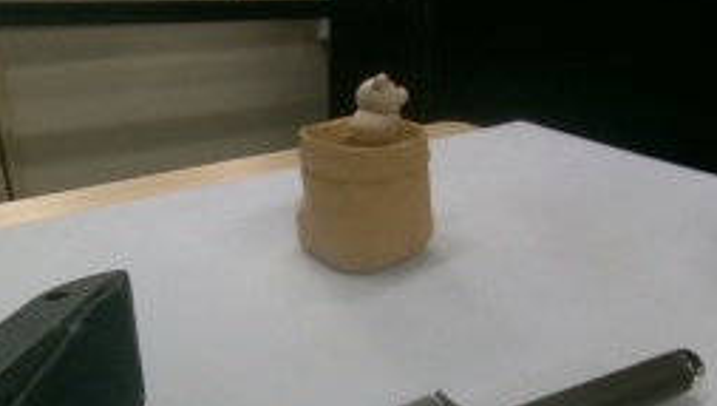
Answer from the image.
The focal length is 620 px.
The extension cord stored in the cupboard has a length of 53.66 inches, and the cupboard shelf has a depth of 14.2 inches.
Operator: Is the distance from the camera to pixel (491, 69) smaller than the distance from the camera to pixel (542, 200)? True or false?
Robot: false
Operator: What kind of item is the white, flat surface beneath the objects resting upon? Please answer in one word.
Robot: Table
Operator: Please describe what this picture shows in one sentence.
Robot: The picture shows a tan, sack-shaped container with a small, pale animal figurine at its rim on a white surface, with a dark-handled object and a dark gripper part in the foreground.
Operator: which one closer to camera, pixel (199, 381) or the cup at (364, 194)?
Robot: pixel (199, 381)
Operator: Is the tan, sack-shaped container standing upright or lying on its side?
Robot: The tan container is standing upright.
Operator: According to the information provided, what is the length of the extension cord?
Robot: The length of the extension cord is 53.66 inches.
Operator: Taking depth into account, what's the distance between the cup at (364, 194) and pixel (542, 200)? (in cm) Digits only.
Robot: 21.0
